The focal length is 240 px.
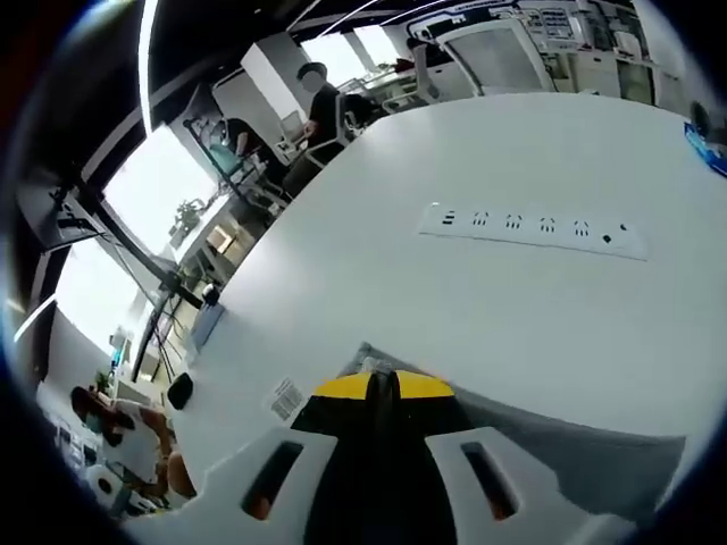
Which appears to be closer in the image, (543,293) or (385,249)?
(543,293)

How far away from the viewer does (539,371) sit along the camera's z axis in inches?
5.49

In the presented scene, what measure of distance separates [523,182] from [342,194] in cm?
35.4

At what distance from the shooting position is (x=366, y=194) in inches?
17.30

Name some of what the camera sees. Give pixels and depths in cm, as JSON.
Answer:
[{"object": "white power strip", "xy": [534, 231], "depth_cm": 21.8}, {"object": "table", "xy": [375, 193], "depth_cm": 42.5}]

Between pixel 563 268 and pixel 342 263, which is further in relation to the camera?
pixel 342 263

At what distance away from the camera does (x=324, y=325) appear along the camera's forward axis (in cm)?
28.0

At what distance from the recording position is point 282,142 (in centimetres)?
341.8

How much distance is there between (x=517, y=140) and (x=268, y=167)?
221.8 centimetres

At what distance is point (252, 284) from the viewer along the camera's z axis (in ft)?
1.452

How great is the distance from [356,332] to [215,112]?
5.582 feet

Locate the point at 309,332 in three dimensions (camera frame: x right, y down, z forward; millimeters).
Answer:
(-83, 84, 284)

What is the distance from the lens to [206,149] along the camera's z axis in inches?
48.48

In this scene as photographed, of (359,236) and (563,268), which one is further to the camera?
(359,236)

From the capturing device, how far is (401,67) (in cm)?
258.6

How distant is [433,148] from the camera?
44.6 centimetres

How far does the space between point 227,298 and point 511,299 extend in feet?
1.784

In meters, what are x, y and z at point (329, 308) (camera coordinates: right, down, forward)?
(-0.057, 0.054, 0.294)
